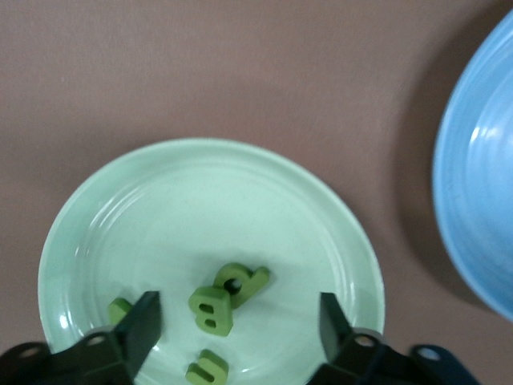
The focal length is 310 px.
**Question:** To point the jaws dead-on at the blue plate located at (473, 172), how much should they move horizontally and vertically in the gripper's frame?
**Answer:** 5.1 inches to the right / 2.9 inches up

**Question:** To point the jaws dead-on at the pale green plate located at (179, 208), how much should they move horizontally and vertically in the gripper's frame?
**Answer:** 1.5 inches to the left / 2.0 inches up

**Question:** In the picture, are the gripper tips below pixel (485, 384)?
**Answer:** no

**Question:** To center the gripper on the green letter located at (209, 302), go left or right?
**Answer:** left

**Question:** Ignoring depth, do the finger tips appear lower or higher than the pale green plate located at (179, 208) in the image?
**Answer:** lower

